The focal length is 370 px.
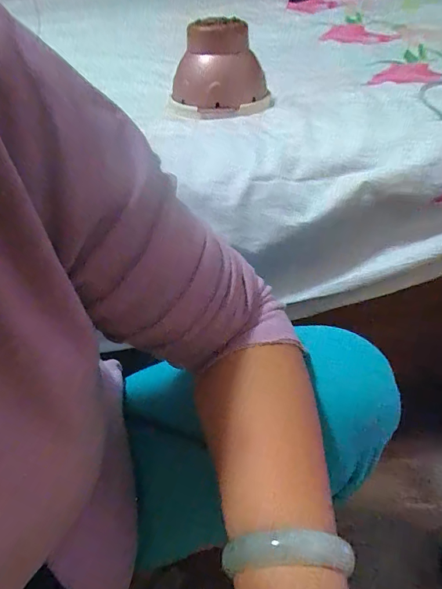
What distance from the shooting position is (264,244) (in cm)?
43.2

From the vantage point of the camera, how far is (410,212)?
421 millimetres

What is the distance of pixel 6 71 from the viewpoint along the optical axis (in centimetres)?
13.7

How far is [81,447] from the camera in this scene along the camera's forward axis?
21.0 cm

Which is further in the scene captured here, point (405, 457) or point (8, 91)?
point (405, 457)

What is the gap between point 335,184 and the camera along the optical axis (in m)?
0.42

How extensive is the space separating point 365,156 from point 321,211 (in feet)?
0.30

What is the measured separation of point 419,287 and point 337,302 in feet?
0.33

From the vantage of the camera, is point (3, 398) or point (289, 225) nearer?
point (3, 398)

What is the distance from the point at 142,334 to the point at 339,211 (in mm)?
286

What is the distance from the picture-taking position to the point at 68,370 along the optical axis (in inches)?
7.32

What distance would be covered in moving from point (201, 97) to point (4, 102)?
1.561 ft

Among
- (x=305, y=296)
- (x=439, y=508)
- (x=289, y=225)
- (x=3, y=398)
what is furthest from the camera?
(x=439, y=508)

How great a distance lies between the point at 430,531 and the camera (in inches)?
22.13

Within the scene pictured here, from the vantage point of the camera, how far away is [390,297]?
0.48 meters

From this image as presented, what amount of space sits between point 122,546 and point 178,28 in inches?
47.24

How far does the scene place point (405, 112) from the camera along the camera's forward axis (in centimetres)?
50.2

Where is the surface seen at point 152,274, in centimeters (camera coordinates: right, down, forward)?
(-3.8, -1.1, 20.6)

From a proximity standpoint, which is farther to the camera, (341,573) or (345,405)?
(345,405)

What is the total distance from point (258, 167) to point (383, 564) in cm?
60.8

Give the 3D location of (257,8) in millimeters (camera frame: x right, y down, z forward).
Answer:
(114, -902, 1172)

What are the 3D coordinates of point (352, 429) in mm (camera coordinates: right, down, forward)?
(112, 114, 315)

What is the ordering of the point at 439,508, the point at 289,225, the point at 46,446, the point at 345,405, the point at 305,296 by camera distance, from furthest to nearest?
the point at 439,508 > the point at 305,296 > the point at 289,225 > the point at 345,405 > the point at 46,446
